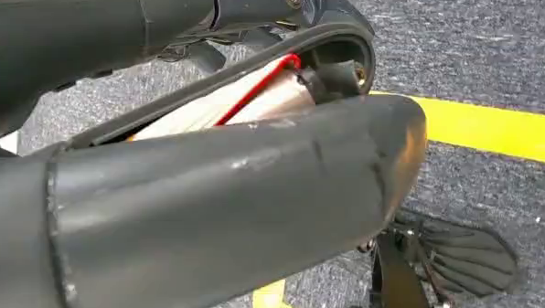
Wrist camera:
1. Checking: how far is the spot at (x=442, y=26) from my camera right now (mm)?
~507mm
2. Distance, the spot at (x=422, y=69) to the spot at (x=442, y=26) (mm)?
~59mm
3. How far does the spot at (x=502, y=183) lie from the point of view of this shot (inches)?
~19.2in
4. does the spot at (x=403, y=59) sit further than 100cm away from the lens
no
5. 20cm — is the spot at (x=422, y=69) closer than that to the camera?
no
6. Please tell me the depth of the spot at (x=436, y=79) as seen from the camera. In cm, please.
~51.8cm
